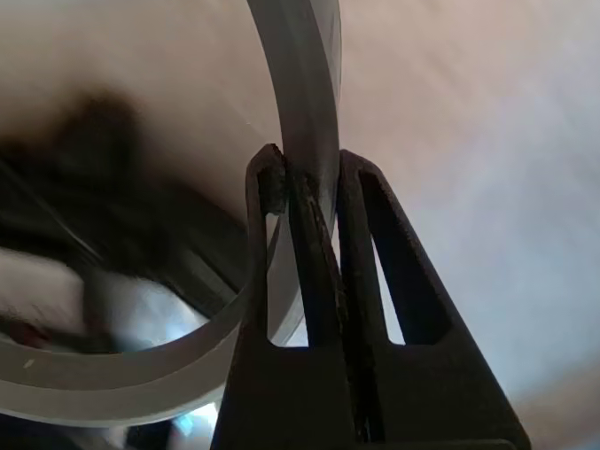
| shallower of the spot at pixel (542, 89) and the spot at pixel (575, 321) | The spot at pixel (542, 89). |
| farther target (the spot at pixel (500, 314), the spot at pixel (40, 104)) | The spot at pixel (500, 314). |
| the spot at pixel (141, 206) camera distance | 21 inches. |
